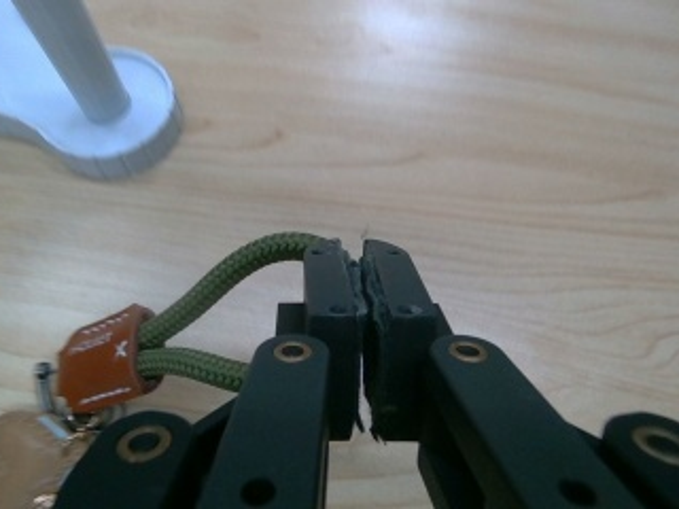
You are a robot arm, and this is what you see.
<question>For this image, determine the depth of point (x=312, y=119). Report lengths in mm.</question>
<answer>Around 215 mm.</answer>
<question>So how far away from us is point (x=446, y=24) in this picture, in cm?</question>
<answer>Around 24.9 cm.</answer>
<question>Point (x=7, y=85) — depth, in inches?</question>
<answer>Around 7.3 in.</answer>
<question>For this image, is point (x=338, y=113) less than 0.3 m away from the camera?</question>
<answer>Yes.</answer>
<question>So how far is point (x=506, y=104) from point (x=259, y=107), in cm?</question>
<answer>Around 12.1 cm.</answer>
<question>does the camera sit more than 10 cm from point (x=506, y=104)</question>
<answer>Yes.</answer>
